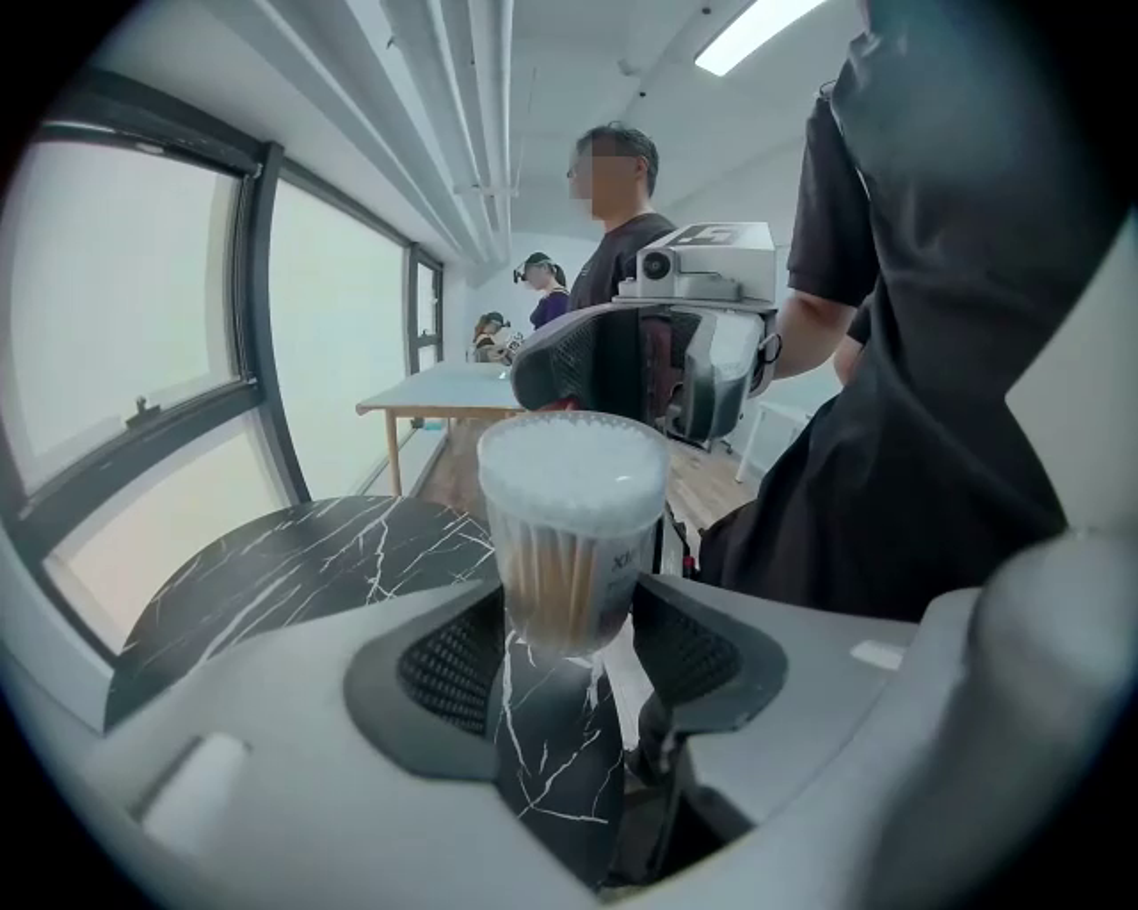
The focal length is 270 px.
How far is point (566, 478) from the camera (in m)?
0.082
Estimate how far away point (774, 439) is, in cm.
202.6
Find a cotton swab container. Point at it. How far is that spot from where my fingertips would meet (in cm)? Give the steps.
Where the fingertips would meet: pixel (586, 569), depth ≈ 11.0 cm
Cotton swab container: pixel (575, 484), depth ≈ 8.0 cm
Ahead = object depth - fingertip depth = 8.0 - 11.0 = -3.0 cm
Right of the fingertips ≈ -0.6 cm
Down from the fingertips ≈ -4.2 cm
Straight-line distance = √(ahead² + right² + down²) = √((-3.0)² + (-0.6)² + (-4.2)²) = 5.2 cm
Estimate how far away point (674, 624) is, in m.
0.077
